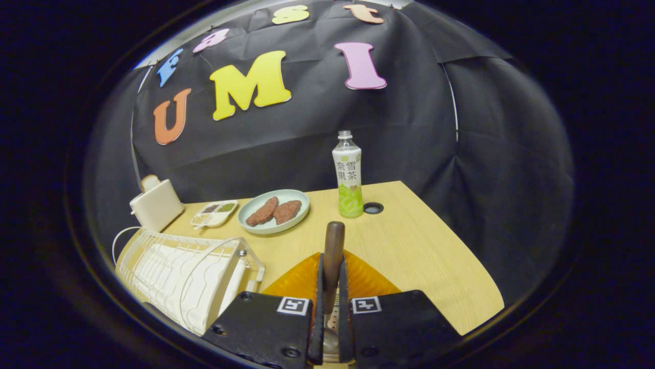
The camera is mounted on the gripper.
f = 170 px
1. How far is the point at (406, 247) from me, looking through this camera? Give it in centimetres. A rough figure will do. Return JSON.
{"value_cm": 27}
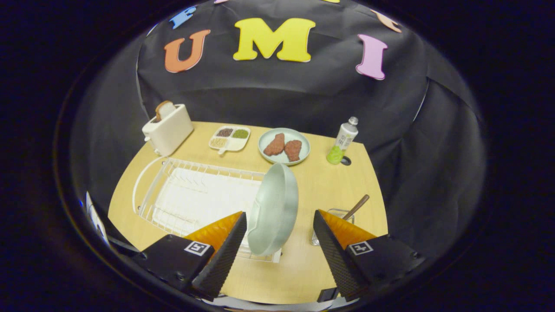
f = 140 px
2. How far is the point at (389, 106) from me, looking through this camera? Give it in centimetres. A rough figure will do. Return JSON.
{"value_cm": 54}
